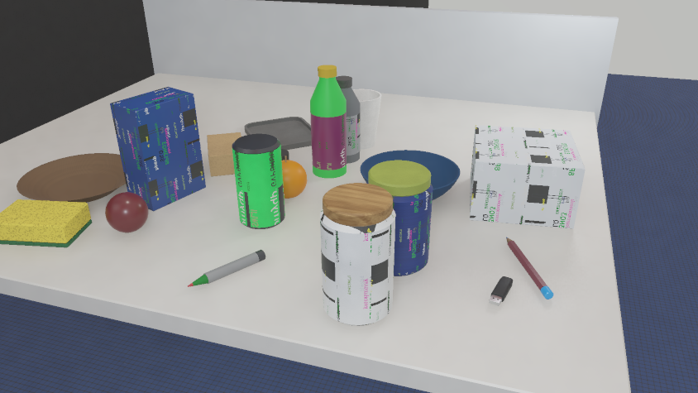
- Checking: how far is the point at (x=208, y=120) from the plug at pixel (x=500, y=290)? (Unit: inches) Tell me briefly.
- About 30.5 inches, straight-line.
- Which is closest to the camera between the ball at pixel (x=126, y=212) and the plug at pixel (x=500, y=290)? Tell me briefly.
- Closer: the plug
- What depth does the camera see the point at (x=434, y=165) at? (Unit: inches) Tell me briefly.
- 37.8 inches.
- whats closer to the camera the point at (x=368, y=251) or the box at pixel (x=160, y=146)
Answer in a sentence.
- The point at (x=368, y=251) is the nearer one.
- Guess how far the point at (x=477, y=36) is from the lens. (Unit: inches) Tell me briefly.
- 50.2 inches.
- Please tell me the depth of the point at (x=692, y=241) as seen from the camera. (Unit: inches) Answer in a sentence.
- The point at (x=692, y=241) sits about 98.6 inches away.
- What distance separates the point at (x=434, y=165) from the ball at pixel (x=126, y=212)? (Unit: inches) Tell me briefly.
- Approximately 18.7 inches.
- depth from camera for the point at (x=257, y=207)
(Unit: inches) Answer in a sentence.
- The point at (x=257, y=207) sits about 32.1 inches away.
